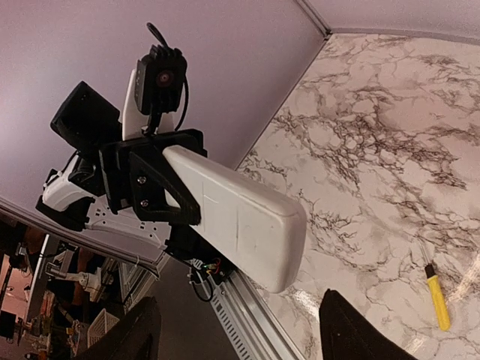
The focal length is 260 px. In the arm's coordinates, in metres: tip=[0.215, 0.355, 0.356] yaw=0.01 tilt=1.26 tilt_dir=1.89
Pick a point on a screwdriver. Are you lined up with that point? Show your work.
Screwdriver: pixel (432, 277)
Going straight down, the gripper lands at: (400, 317)
Offset right in the picture ≈ 0.062 m
Offset up in the picture ≈ 0.040 m
Picture right, in the arm's axes = (cos(yaw), sin(yaw)) = (cos(0.01), sin(0.01)) = (1.000, 0.010)
Picture up, in the arm's axes = (-sin(yaw), cos(yaw)) = (-0.010, 1.000)
Move = offset right × picture right + offset up × picture up = 0.062 × (1.000, 0.010) + 0.040 × (-0.010, 1.000) = (0.062, 0.041) m
New position = tip + move = (0.215, 0.355) + (0.062, 0.041) = (0.277, 0.396) m
Length of the move = √(0.062² + 0.041²) = 0.074 m
Lined up (within 0.02 m)? 0.074 ≥ 0.02, so no
